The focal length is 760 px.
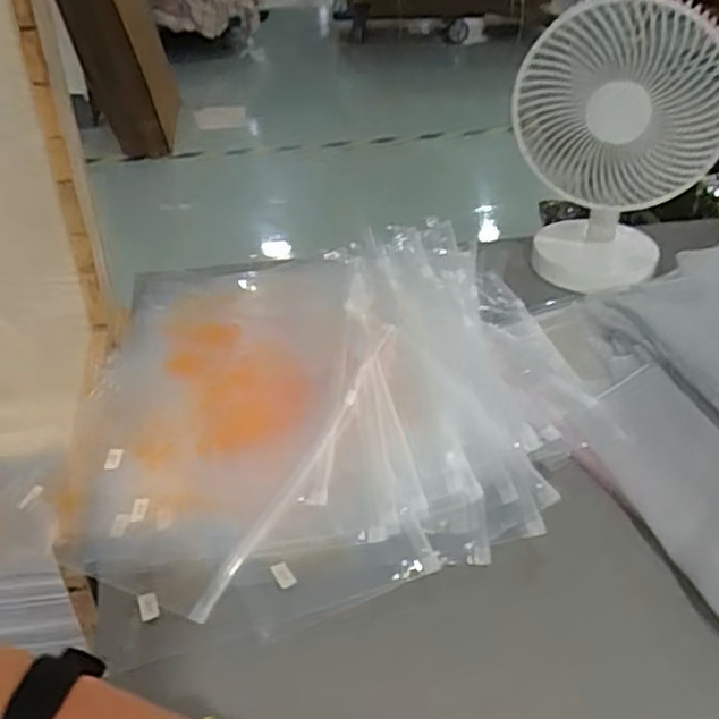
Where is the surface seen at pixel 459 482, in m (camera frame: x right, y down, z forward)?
(0.067, 0.082, 0.509)

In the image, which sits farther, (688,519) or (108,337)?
(108,337)

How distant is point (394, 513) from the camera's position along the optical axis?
0.50m

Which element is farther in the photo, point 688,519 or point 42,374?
point 42,374

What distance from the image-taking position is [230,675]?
0.44m

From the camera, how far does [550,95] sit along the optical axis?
70.1cm

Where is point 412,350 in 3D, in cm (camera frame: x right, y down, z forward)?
(4.3, -0.7, 61.8)

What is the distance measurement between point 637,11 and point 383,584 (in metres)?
0.50

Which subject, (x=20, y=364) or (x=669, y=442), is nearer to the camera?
(x=669, y=442)

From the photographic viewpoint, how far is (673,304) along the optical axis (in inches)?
27.82

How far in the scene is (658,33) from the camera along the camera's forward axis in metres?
0.65

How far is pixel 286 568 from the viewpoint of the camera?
47.2 cm

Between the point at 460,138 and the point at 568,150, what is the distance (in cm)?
216.1

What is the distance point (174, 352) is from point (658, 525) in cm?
41.2

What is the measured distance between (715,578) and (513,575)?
12.2cm

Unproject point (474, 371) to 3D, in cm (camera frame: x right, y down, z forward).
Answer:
(9.0, 1.0, 59.9)

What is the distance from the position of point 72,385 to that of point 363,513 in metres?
0.42

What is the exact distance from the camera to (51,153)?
618 mm

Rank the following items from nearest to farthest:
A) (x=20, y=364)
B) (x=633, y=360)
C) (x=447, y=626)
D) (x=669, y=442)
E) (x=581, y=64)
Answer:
(x=447, y=626), (x=669, y=442), (x=633, y=360), (x=581, y=64), (x=20, y=364)

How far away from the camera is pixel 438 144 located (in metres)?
2.78

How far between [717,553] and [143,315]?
1.683ft

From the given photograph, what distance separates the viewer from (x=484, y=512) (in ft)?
1.63

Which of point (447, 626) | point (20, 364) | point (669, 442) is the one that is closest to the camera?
point (447, 626)
